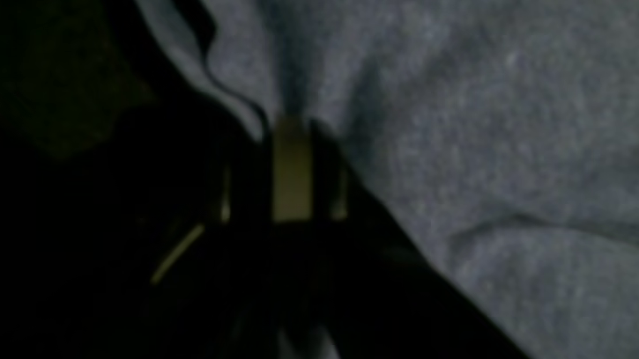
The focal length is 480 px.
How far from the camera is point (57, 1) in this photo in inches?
3.68

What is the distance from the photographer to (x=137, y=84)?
0.325 feet

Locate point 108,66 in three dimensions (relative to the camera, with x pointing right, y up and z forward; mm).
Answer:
(-45, 24, 97)

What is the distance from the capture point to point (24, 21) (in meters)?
0.09

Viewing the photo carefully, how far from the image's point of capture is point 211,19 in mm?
102

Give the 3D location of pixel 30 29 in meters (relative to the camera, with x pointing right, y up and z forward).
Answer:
(-0.059, 0.030, 0.092)

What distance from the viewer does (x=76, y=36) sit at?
95mm

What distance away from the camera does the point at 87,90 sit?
9.6 cm

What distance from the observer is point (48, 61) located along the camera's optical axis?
0.09 m

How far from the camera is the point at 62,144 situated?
94mm

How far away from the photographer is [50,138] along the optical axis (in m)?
0.09

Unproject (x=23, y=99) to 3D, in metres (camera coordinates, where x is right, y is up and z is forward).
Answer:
(-0.060, 0.016, 0.091)
